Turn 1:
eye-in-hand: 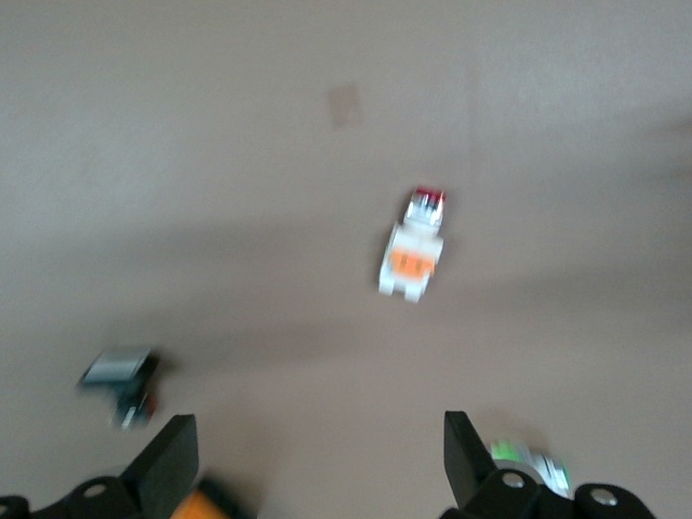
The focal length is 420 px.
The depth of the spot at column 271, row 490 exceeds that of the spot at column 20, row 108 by 7.8 cm.
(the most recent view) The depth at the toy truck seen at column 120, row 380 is 32.5 cm.
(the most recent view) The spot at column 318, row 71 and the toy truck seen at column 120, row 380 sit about 28.1 cm from each other.
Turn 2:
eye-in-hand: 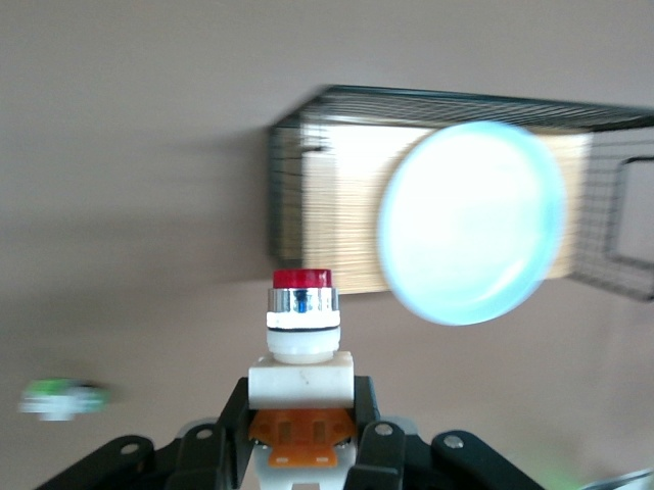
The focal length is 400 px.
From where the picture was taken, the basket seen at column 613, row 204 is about 61.1 cm away.
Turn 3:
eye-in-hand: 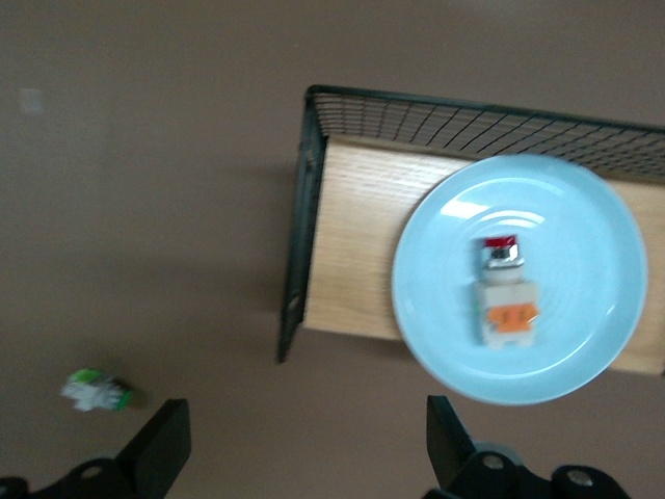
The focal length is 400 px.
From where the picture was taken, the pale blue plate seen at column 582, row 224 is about 28.9 cm away.
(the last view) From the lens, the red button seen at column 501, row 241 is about 29.1 cm away.
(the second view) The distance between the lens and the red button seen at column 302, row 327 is 14.8 cm.
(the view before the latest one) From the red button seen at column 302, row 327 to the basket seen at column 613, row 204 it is 65.5 cm.
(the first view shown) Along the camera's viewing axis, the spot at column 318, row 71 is 30.8 cm out.
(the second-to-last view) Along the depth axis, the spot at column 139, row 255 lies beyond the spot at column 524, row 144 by 10.3 cm.
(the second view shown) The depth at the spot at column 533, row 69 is 53.2 cm.
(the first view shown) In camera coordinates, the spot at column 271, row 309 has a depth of 35.1 cm.
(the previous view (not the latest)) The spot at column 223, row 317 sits 49.2 cm from the camera.
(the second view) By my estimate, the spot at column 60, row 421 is 46.7 cm from the camera.
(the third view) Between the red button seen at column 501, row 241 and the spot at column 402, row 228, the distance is 7.2 cm.
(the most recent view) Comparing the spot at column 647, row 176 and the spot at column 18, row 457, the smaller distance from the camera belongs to the spot at column 647, row 176.
